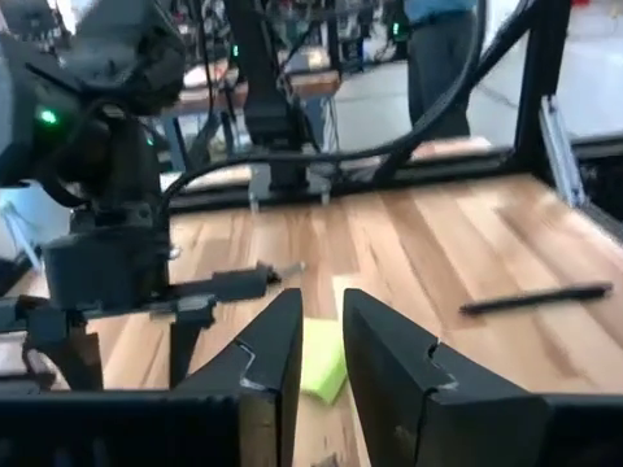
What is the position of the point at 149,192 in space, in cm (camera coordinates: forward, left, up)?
(24.9, 9.7, 2.5)

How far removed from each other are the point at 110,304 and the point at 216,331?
0.616ft

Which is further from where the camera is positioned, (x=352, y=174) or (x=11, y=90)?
(x=352, y=174)

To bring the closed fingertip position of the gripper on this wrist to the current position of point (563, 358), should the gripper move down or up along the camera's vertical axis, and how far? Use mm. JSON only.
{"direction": "down", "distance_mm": 81}

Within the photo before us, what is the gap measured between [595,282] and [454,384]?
0.441 meters

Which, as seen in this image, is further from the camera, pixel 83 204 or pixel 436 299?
pixel 436 299

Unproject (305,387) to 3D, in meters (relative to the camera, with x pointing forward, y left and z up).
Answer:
(0.334, 0.005, -0.123)

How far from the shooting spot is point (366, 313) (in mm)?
89

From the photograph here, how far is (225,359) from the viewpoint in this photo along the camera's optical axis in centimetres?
6.8

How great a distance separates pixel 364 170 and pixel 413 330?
59.5 centimetres

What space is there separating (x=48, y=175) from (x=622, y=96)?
3819 millimetres

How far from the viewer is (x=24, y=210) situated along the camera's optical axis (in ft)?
1.545

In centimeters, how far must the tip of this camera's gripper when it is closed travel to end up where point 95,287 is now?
17.9

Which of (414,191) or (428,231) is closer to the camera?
(428,231)

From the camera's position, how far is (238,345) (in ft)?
0.238

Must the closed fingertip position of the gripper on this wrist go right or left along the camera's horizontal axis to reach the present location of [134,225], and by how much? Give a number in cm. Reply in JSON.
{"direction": "left", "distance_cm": 10.9}

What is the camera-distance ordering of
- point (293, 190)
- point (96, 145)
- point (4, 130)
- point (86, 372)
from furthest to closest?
point (293, 190)
point (86, 372)
point (96, 145)
point (4, 130)

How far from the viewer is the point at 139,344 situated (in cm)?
40.9

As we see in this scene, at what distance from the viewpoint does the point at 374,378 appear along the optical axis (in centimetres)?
8.0

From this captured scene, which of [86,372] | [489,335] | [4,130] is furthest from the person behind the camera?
[489,335]

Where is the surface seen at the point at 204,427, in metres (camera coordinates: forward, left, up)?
(0.034, 0.009, -0.016)

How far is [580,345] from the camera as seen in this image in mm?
353

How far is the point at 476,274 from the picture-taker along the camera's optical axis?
0.449 meters

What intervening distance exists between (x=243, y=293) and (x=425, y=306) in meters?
0.210

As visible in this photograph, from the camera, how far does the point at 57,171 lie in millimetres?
208

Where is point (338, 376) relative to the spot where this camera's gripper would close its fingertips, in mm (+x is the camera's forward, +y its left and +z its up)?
(232, -16, -97)

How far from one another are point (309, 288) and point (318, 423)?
0.167 m
